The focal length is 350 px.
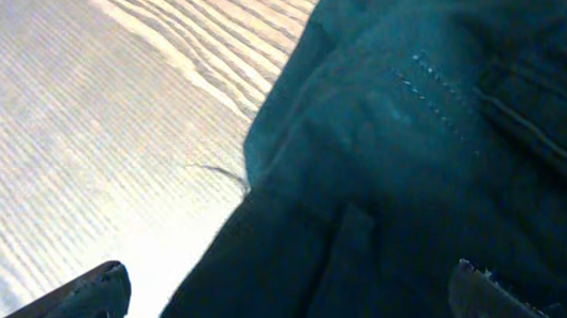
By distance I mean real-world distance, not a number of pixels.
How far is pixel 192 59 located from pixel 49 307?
0.622ft

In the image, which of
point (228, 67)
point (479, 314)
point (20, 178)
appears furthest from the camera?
point (20, 178)

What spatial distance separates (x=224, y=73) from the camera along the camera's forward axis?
0.22 metres

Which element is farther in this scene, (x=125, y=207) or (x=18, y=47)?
(x=18, y=47)

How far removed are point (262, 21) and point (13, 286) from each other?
9.50 inches

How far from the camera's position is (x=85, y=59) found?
25.6 cm

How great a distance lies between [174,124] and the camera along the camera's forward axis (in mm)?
225

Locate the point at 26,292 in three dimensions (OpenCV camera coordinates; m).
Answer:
(-0.170, 0.089, 0.232)

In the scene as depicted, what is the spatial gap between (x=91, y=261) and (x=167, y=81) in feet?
0.41

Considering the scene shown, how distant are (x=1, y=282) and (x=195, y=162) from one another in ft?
0.53

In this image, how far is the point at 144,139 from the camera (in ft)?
0.75

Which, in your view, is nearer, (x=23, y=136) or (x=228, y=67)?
(x=228, y=67)

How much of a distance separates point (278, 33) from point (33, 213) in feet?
0.68

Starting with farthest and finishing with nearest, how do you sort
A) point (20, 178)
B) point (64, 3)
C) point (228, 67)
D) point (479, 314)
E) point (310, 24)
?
point (64, 3) > point (20, 178) > point (228, 67) > point (310, 24) > point (479, 314)

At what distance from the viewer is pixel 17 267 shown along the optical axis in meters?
0.24

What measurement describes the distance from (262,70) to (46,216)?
0.18m

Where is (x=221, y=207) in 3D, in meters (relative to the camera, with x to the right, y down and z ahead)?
(-0.036, 0.028, 0.206)

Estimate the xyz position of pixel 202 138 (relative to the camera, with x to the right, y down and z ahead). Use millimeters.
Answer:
(-51, -13, 218)

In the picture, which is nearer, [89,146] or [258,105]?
[258,105]

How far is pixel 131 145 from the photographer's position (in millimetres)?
231

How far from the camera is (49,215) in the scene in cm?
23.8

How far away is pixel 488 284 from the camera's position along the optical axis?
79mm

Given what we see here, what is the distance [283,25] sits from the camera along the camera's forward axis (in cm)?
21.6
